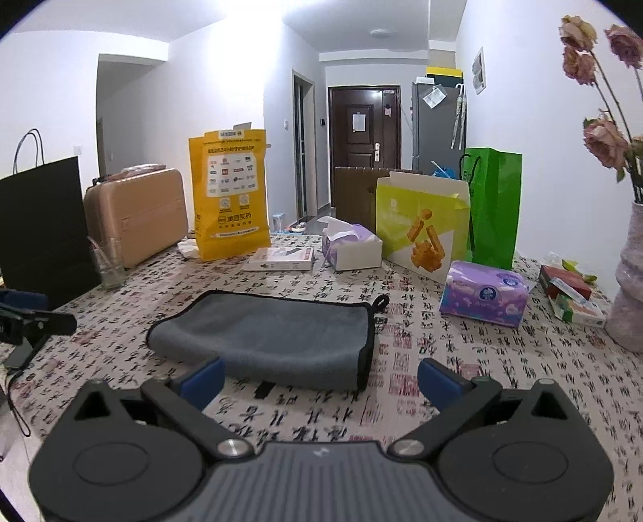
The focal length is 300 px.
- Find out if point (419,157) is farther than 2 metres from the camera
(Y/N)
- Y
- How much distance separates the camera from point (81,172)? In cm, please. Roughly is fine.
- about 198 centimetres
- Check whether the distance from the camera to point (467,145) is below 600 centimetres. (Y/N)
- Y
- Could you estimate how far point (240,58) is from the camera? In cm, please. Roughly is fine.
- about 231 centimetres
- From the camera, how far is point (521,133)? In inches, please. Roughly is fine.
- about 43 inches
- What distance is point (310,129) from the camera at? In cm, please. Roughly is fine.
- about 384 centimetres
